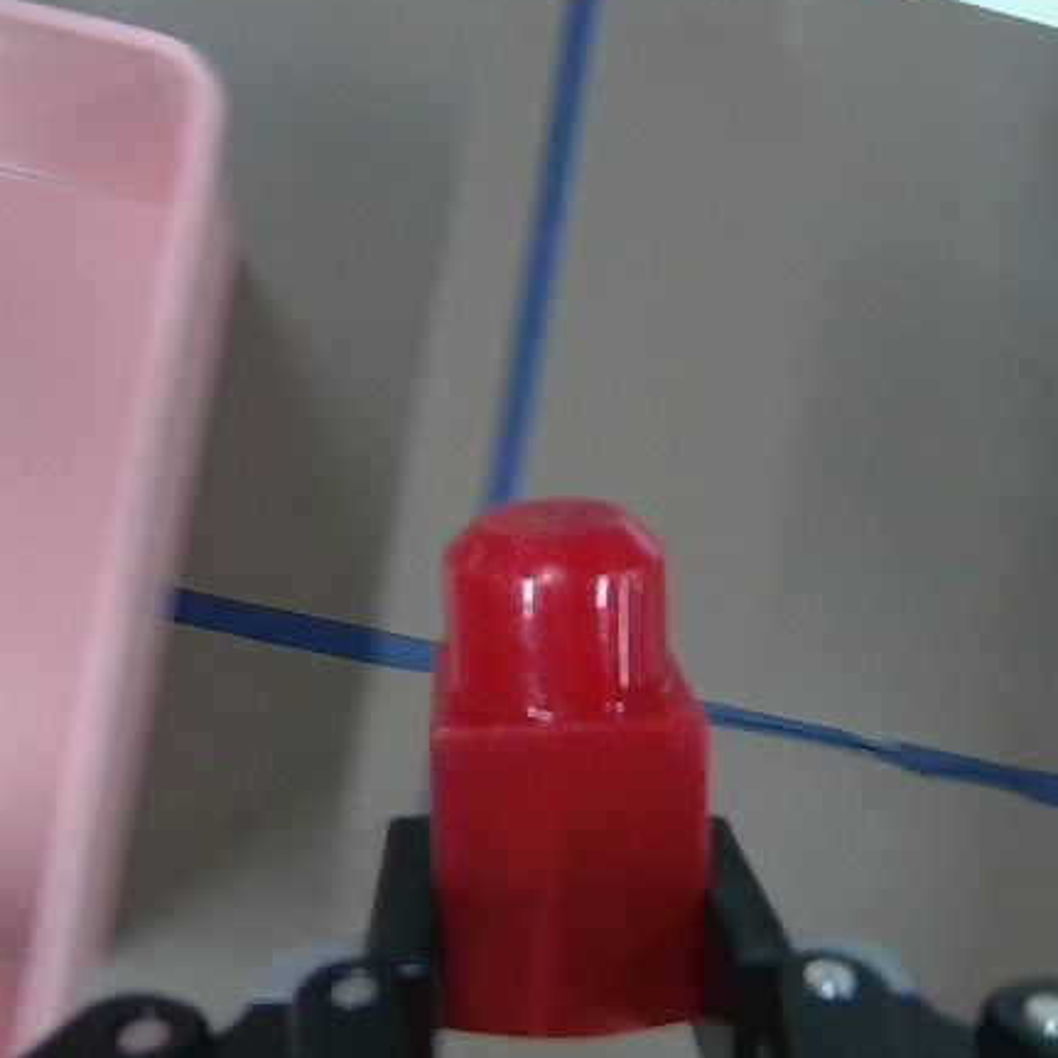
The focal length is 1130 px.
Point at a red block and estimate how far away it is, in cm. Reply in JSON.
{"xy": [570, 732], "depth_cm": 12.7}
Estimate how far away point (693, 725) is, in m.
0.128
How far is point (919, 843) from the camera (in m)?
0.338
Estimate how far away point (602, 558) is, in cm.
13.1
